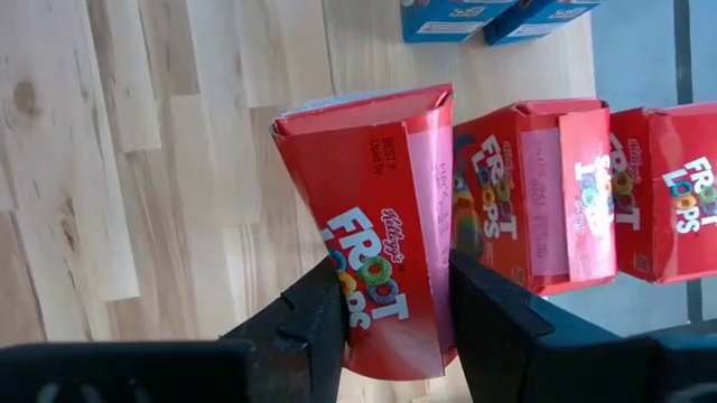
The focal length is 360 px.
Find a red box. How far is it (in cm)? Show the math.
Pixel: (375, 224)
Endpoints: (360, 98), (395, 379)
Size in pixels = √((395 - 360)² + (379 - 98)²) = 283 px
True size ≈ 6.9 cm
Distance = focal length × true size / size in pixels = 360 × 6.9 / 283 = 8.8 cm
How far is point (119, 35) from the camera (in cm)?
34.5
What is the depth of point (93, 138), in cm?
34.7
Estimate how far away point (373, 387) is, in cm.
41.7
